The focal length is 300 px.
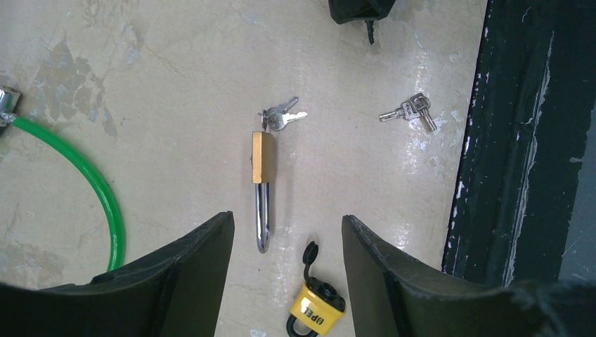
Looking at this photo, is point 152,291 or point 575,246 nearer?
point 152,291

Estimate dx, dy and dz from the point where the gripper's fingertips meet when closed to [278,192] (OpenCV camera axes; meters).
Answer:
(-0.017, -0.002, 0.169)

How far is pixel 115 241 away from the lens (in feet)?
1.041

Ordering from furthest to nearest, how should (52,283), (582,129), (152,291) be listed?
(52,283)
(582,129)
(152,291)

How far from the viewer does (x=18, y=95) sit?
321 millimetres

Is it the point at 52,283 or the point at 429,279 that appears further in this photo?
the point at 52,283

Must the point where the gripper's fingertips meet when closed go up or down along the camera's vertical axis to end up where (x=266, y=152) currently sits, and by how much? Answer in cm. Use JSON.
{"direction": "up", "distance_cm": 4.1}

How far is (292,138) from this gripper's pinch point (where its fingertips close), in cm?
17.5

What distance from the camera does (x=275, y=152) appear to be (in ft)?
1.033

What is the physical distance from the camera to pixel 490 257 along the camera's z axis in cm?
30.4

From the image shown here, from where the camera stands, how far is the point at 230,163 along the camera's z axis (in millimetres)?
318

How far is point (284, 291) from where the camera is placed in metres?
0.321

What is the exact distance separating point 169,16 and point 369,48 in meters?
0.212

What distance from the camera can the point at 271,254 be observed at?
32.0 cm

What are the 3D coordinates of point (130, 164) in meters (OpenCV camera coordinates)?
(-0.186, -0.007, 0.323)

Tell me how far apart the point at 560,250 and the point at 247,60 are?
36.9 cm

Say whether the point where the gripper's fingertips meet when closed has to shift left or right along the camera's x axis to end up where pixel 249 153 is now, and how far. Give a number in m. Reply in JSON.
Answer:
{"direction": "left", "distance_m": 0.048}

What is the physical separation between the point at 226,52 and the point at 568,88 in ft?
1.120

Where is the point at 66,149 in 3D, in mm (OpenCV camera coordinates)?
(-248, -23, 313)

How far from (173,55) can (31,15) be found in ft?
0.529

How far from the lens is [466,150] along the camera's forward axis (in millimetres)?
303

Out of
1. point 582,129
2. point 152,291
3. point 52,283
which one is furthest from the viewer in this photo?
point 52,283

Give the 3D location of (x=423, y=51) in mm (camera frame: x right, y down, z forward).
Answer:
(122, -121, 304)

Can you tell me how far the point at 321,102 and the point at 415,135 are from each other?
10.2cm

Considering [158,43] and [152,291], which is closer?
[152,291]

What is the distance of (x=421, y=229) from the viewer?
311mm
